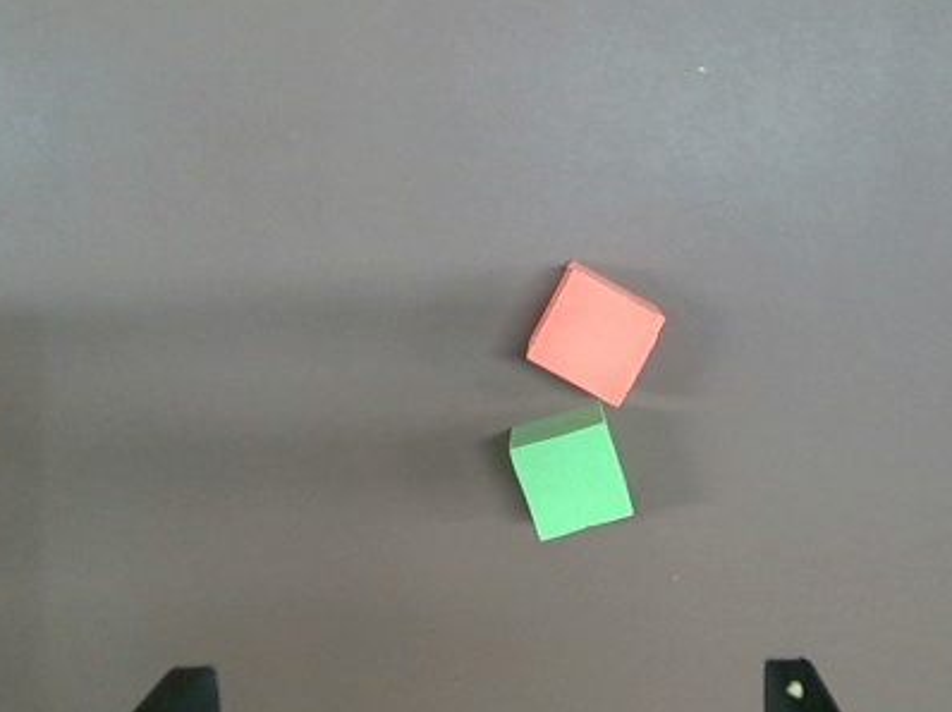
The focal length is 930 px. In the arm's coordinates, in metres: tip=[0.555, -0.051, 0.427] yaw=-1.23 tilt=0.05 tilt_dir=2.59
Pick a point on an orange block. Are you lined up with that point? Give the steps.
Orange block: pixel (594, 335)
Going straight down, the gripper lands at: (557, 345)
Error right in the picture ≈ 0.021 m
Error up in the picture ≈ 0.005 m
Picture right, in the arm's axes = (cos(yaw), sin(yaw)) = (cos(-1.23), sin(-1.23)) = (0.334, -0.942)
Picture up, in the arm's axes = (-sin(yaw), cos(yaw)) = (0.942, 0.334)
Move = error right × picture right + error up × picture up = 0.021 × (0.334, -0.942) + 0.005 × (0.942, 0.334) = (0.012, -0.018) m
Goal = tip + move = (0.555, -0.051) + (0.012, -0.018) = (0.567, -0.069) m
Length of the move = √(0.012² + (-0.018)²) = 0.022 m
Lined up (within 0.02 m)? 0.022 ≥ 0.02, so no
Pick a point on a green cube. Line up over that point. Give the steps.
Green cube: pixel (568, 467)
Going straight down, the gripper lands at: (557, 345)
Error right in the picture ≈ 0.005 m
Error up in the picture ≈ -0.072 m
Picture right, in the arm's axes = (cos(yaw), sin(yaw)) = (cos(-1.23), sin(-1.23)) = (0.334, -0.942)
Picture up, in the arm's axes = (-sin(yaw), cos(yaw)) = (0.942, 0.334)
Move = error right × picture right + error up × picture up = 0.005 × (0.334, -0.942) + (-0.072) × (0.942, 0.334) = (-0.066, -0.029) m
Goal = tip + move = (0.555, -0.051) + (-0.066, -0.029) = (0.489, -0.080) m
Length of the move = √((-0.066)² + (-0.029)²) = 0.072 m
Lined up already (within 0.02 m)? 0.072 ≥ 0.02, so no
